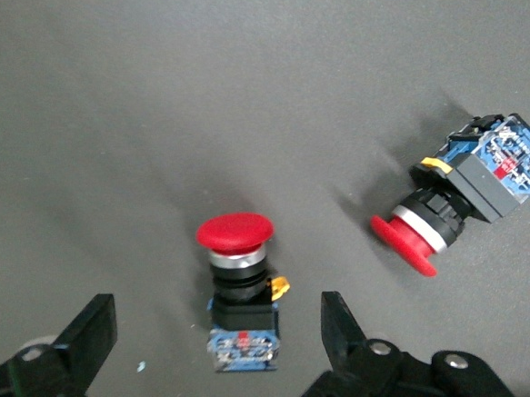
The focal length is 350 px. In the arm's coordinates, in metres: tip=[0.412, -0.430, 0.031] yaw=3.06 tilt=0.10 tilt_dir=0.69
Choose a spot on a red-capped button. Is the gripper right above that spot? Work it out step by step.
Red-capped button: pixel (239, 298)
Spot straight below the gripper: (221, 309)
Gap right in the picture ≈ 0.009 m
Gap up in the picture ≈ 0.006 m
Picture right, in the arm's axes = (cos(yaw), sin(yaw)) = (cos(3.06), sin(3.06)) = (-0.997, 0.082)
Picture up, in the arm's axes = (-sin(yaw), cos(yaw)) = (-0.082, -0.997)
Move = gap right * picture right + gap up * picture up = 0.009 * (-0.997, 0.082) + 0.006 * (-0.082, -0.997) = (-0.009, -0.005) m
Target = tip + move = (0.412, -0.430) + (-0.009, -0.005) = (0.403, -0.435) m
Length of the move = sqrt((-0.009)^2 + (-0.005)^2) = 0.010 m
Lined up (within 0.02 m)? 0.010 < 0.02, so yes
